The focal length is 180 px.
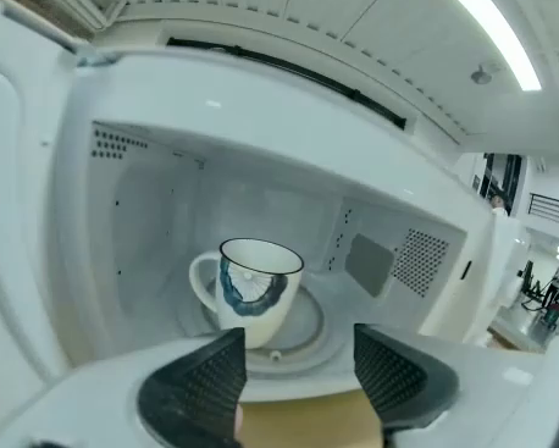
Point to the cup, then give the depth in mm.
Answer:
(256,291), 135 mm

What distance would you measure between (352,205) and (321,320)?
0.226m

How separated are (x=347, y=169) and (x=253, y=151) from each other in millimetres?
48

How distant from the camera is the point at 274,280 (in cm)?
13.5

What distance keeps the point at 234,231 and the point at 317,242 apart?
0.182 metres

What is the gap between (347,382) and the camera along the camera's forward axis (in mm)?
144

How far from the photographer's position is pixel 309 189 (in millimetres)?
375

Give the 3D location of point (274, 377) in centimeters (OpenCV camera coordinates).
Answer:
(-0.7, 13.8, 13.4)

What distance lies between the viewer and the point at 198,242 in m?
0.343

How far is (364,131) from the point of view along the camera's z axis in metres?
0.084

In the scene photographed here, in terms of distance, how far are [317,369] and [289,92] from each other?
22.3 centimetres

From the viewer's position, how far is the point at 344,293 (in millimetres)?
296

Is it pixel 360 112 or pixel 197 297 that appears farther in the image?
pixel 197 297

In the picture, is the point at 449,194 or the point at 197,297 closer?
the point at 449,194

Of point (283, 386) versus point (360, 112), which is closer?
point (360, 112)

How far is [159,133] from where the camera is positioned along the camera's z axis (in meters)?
0.088

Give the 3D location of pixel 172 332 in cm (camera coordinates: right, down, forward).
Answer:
(-10.7, 10.4, 15.0)

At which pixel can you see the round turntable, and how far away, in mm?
(310, 325), 217 mm

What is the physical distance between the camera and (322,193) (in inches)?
15.05
